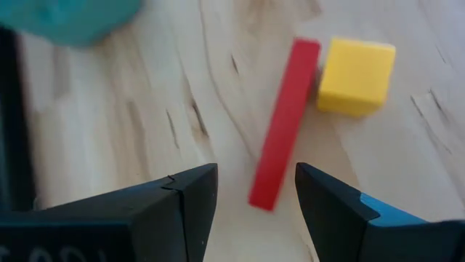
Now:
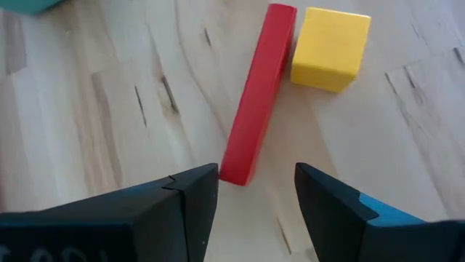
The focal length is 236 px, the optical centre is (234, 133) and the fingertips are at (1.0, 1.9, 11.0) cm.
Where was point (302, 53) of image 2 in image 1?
[329, 84]
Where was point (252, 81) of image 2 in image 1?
[281, 110]
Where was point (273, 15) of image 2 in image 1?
[299, 51]
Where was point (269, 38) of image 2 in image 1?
[297, 70]
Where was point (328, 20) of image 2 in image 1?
[353, 52]
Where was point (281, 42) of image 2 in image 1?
[307, 73]
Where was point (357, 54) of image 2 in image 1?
[383, 83]
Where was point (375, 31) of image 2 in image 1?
[402, 59]
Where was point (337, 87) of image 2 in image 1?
[363, 112]
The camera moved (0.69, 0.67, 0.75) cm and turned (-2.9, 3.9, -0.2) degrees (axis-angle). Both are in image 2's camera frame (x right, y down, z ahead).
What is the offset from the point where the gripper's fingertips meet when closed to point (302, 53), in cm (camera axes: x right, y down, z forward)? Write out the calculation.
In image 1: (329, 84)
Lens distortion: small
Corrected for the turn = (329, 84) rotated by (2.9, -3.9, 0.2) degrees = (312, 73)
Disparity in y = 73 - 53 = 20 px
Pixels from centre = 73 - 133 = -60 px
Depth = (focal length · move down - pixels from centre · move ahead) / disparity = (236 · 0.67 - (-60) · 0.75) / 20 = (158.12 - (-45)) / 20 = 203.12 / 20 = 10.2 cm
Right of the camera = (x - centre x) · depth / focal length = (302 - 234) · 10.2 / 236 = 2.9 cm
Down from the camera = (y - centre y) · depth / focal length = (53 - 133) · 10.2 / 236 = -3.5 cm
Offset = (right, down, depth) - fingertips = (2.9, -3.5, 10.2) - (1.0, 1.9, 11.0) = (1.9, -5.4, -0.8) cm
Between the fingers? no
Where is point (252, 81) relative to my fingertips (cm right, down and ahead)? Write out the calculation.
In image 1: (281, 110)
Lens distortion: small
Corrected for the turn = (281, 110) rotated by (2.9, -3.9, 0.2) degrees = (265, 98)
Disparity in y = 98 - 81 = 17 px
Pixels from centre = 98 - 133 = -35 px
Depth = (focal length · move down - pixels from centre · move ahead) / disparity = (236 · 0.67 - (-35) · 0.75) / 17 = (158.12 - (-26.25)) / 17 = 184.37 / 17 = 10.8 cm
Right of the camera = (x - centre x) · depth / focal length = (252 - 234) · 10.8 / 236 = 0.8 cm
Down from the camera = (y - centre y) · depth / focal length = (81 - 133) · 10.8 / 236 = -2.4 cm
Offset = (right, down, depth) - fingertips = (0.8, -2.4, 10.8) - (1.0, 1.9, 11.0) = (-0.2, -4.3, -0.2) cm
Between the fingers? no
